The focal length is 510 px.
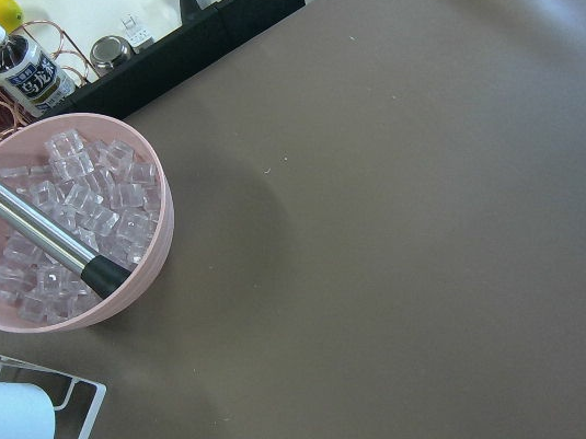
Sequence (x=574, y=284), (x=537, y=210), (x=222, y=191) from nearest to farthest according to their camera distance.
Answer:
(x=574, y=284)
(x=537, y=210)
(x=222, y=191)

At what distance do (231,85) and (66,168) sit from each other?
0.644 feet

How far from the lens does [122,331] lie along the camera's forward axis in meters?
0.485

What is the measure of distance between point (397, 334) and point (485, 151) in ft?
0.653

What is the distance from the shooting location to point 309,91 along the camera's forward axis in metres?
0.552

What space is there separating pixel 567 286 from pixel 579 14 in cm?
30.2

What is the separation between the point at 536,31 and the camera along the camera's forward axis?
534 millimetres

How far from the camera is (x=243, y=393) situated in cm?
44.5

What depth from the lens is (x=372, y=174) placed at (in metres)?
0.503

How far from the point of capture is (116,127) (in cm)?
47.3

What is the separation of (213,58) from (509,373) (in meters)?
0.450

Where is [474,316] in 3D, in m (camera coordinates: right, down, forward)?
(0.157, 0.084, 0.437)

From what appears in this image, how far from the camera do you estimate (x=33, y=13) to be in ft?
2.424

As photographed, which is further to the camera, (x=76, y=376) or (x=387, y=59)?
(x=387, y=59)

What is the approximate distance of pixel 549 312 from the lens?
1.405 ft

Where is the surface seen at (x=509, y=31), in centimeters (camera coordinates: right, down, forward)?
(23.3, -20.3, 53.9)

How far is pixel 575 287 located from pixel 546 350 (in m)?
0.062

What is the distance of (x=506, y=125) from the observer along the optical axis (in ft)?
1.636

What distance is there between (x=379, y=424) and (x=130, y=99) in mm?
428

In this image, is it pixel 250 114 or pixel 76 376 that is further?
pixel 250 114

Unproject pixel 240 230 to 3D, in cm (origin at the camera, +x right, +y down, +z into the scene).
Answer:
(-5.2, 1.1, 50.4)

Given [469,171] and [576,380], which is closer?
[576,380]

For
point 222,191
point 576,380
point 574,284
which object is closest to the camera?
point 576,380
